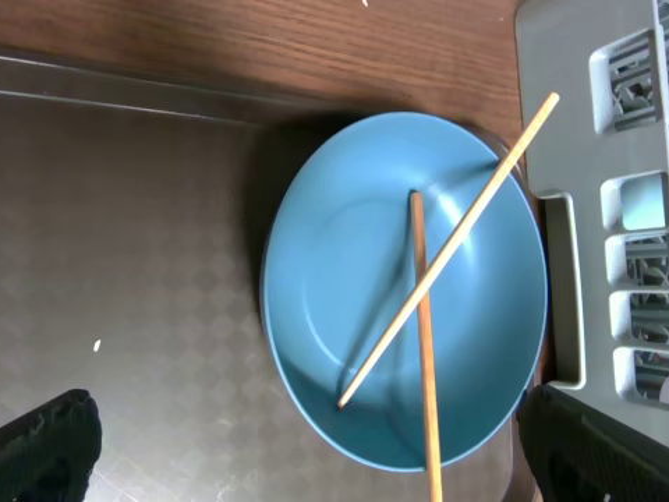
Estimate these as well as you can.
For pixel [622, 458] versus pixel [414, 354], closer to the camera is pixel [622, 458].
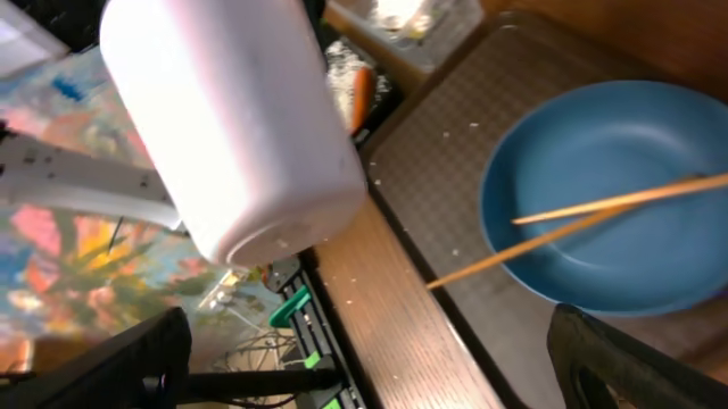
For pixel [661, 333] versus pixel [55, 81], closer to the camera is pixel [661, 333].
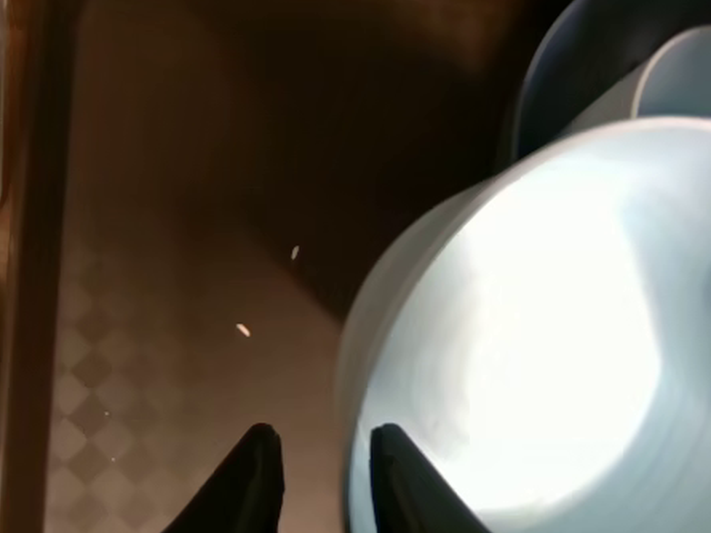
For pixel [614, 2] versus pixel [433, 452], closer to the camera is pixel [433, 452].
